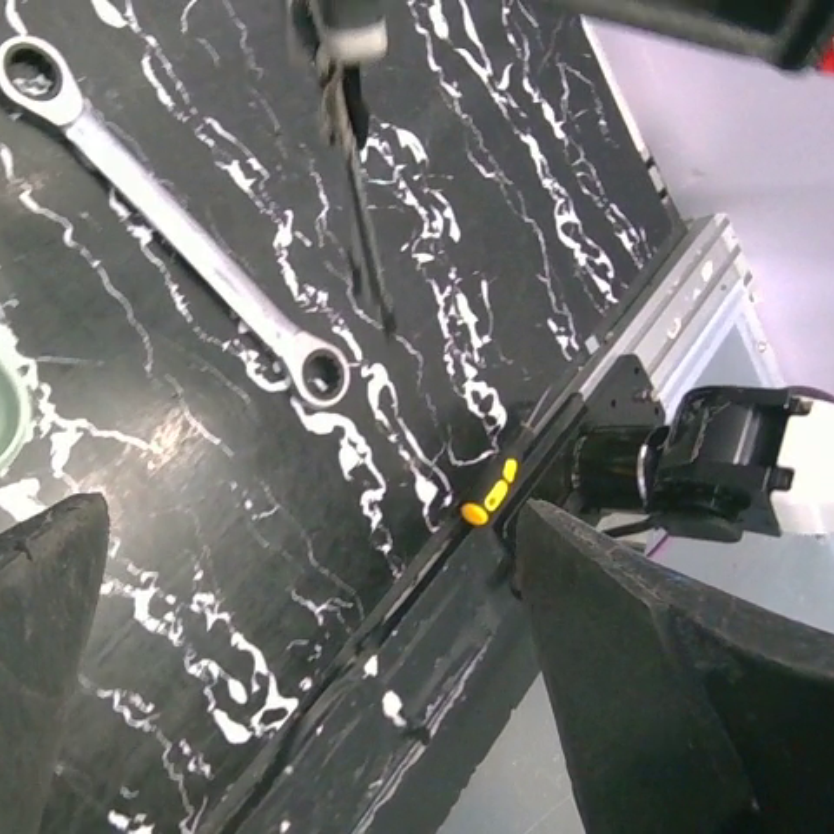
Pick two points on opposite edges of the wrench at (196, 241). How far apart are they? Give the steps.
Real size ≈ 23.4 cm
Opposite edges: (2, 44), (345, 391)
Apparent size = √((345 - 2)² + (391 - 44)²) = 488 px
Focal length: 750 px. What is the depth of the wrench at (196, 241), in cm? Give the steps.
Distance = focal length × real size / apparent size = 750 × 23.4 / 488 = 36.0 cm
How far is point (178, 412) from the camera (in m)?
0.374
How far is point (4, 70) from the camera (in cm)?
32.2
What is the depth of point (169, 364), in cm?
37.2
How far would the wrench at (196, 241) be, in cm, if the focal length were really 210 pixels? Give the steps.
Distance = focal length × real size / apparent size = 210 × 23.4 / 488 = 10.1 cm
